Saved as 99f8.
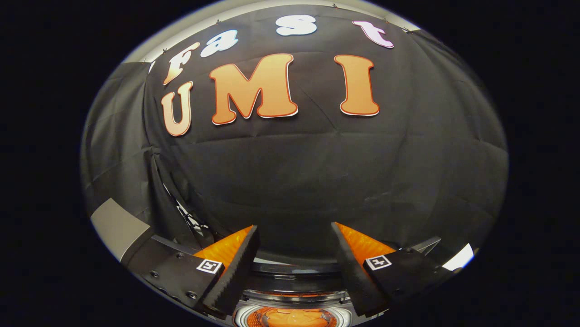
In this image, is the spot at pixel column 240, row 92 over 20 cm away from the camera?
Yes.
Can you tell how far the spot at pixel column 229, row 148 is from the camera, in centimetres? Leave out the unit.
60.1
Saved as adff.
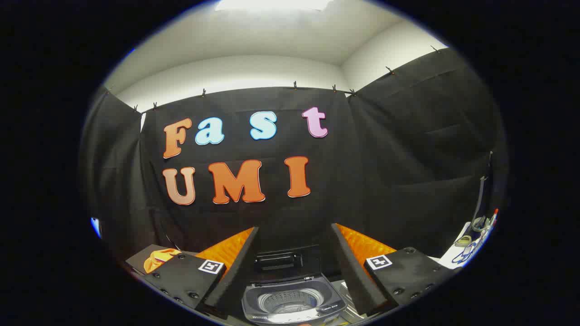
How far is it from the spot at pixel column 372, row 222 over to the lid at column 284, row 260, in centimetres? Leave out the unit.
87.2
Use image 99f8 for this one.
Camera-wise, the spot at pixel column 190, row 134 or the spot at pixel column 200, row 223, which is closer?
spot at pixel column 190, row 134
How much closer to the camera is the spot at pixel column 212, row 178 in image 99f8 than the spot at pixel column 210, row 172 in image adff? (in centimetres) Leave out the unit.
21.4
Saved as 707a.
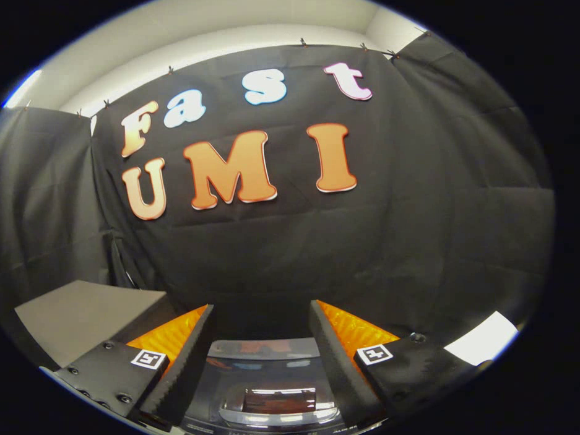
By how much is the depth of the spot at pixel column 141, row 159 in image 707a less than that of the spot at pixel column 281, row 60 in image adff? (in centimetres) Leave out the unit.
65.0
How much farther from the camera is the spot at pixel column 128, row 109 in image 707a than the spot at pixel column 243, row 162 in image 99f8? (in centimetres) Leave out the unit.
9.9
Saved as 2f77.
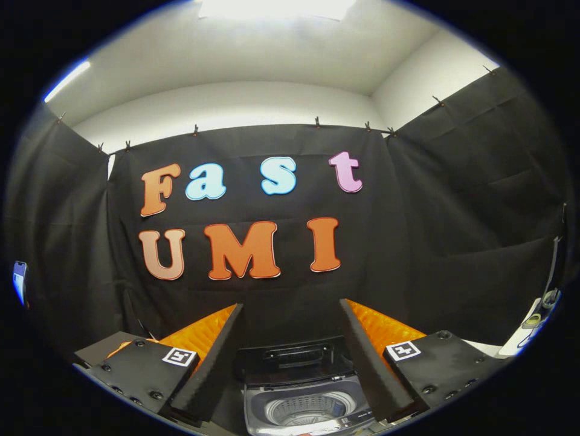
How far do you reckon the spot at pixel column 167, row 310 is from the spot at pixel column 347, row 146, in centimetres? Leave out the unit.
167.0
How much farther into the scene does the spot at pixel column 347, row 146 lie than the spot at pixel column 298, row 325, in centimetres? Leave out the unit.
31.7
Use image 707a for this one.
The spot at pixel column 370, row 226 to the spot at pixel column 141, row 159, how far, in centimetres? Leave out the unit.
116.9
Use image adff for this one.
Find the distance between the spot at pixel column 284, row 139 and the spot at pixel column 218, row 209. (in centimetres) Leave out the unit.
76.1
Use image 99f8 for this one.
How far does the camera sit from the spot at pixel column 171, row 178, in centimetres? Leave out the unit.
73.5
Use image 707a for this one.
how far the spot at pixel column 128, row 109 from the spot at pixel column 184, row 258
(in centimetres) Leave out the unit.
111.7
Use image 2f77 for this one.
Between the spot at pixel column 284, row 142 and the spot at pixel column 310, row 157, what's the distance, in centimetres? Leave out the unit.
20.2
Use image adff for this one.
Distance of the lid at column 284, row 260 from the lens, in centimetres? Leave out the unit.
51.5
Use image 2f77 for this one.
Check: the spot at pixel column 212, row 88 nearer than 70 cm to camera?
No.
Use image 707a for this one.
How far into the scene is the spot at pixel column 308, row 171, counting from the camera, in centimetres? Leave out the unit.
79.0
